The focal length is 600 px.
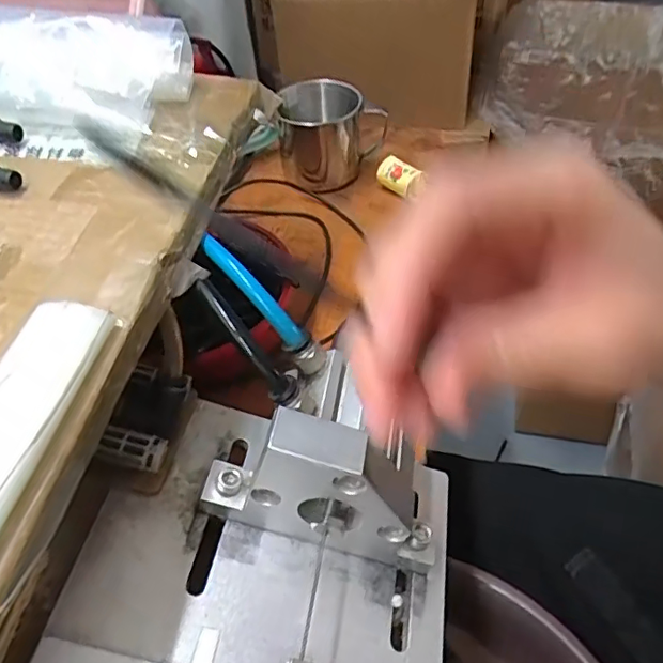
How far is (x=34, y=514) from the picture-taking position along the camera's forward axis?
0.172 m

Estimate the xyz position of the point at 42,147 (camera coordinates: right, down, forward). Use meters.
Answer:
(-0.143, -0.091, 0.298)

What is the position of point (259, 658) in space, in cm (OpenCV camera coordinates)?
(-2.8, 12.9, 23.7)

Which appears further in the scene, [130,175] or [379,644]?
[130,175]

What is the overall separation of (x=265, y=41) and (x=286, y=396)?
159.3 cm

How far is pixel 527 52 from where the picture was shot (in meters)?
1.295

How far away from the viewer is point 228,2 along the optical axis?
5.133 feet

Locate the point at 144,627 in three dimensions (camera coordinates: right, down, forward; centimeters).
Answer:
(-7.2, 11.4, 23.2)

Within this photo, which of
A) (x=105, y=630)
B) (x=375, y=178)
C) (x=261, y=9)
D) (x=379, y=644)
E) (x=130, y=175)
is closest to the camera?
(x=105, y=630)

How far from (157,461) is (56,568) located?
0.065 meters

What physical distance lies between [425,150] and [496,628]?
41.0 centimetres

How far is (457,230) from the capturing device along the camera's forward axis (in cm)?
13.2

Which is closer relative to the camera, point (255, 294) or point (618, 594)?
point (255, 294)

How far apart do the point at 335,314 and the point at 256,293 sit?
0.180m

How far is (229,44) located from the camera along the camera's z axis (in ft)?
5.602

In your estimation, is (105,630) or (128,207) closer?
(105,630)

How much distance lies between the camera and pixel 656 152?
3.487 ft

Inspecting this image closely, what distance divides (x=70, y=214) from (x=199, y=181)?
5.9cm

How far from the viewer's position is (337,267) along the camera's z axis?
17.97 inches

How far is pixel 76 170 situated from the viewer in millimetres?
288

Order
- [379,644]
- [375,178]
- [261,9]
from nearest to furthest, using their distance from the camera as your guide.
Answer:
[379,644]
[375,178]
[261,9]

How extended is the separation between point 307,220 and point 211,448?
256 millimetres

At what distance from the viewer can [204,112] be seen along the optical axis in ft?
1.065
